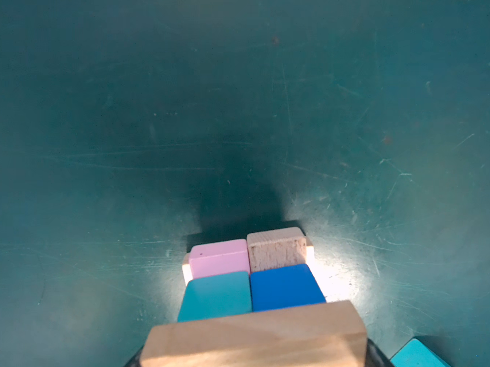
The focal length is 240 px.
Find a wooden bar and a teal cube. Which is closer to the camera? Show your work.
Wooden bar: pixel (262, 354), depth ≈ 7.9 cm
Teal cube: pixel (218, 295), depth ≈ 11.1 cm
Depths: 7.9 < 11.1
Answer: wooden bar
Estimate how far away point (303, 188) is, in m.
0.146
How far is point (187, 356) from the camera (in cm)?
7.8
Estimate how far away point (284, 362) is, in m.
0.080
